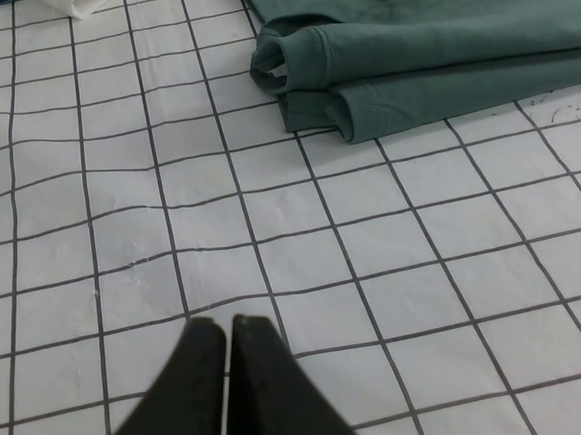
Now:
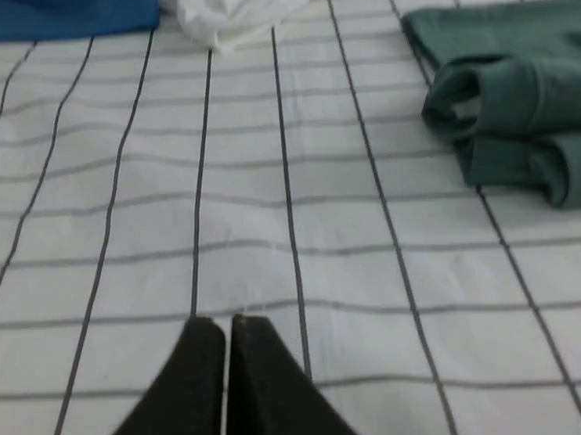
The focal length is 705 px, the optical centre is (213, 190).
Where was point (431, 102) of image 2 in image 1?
[254, 63]
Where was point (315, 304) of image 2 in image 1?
[184, 251]
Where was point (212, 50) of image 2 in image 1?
[72, 17]
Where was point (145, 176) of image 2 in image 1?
[36, 158]
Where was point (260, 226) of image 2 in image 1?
[137, 192]
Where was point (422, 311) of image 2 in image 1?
[259, 243]
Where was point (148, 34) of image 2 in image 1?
[9, 6]
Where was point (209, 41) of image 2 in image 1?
[67, 10]
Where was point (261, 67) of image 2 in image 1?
[117, 34]
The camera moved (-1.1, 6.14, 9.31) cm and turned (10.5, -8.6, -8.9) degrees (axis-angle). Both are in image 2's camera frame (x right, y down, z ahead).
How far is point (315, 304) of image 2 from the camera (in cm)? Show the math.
In image 1: (184, 251)
Lens distortion: small
Corrected for the turn = (184, 251) rotated by (-10.5, 8.6, 8.9) degrees = (271, 388)
Disparity in y = 388 - 304 = 84 px
Pixels from centre = 388 - 190 = 198 px
Depth = (focal length * move down - pixels from centre * move ahead) / disparity = (705 * 6.14 - 198 * 9.31) / 84 = (4328.7 - 1843.38) / 84 = 2485.32 / 84 = 29.6 cm
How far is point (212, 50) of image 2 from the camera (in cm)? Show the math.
In image 1: (72, 17)
Lens distortion: small
Corrected for the turn = (72, 17) rotated by (-10.5, 8.6, 8.9) degrees = (199, 140)
Disparity in y = 140 - 50 = 90 px
Pixels from centre = 140 - 190 = -50 px
Depth = (focal length * move down - pixels from centre * move ahead) / disparity = (705 * 6.14 - (-50) * 9.31) / 90 = (4328.7 - (-465.5)) / 90 = 4794.2 / 90 = 53.3 cm
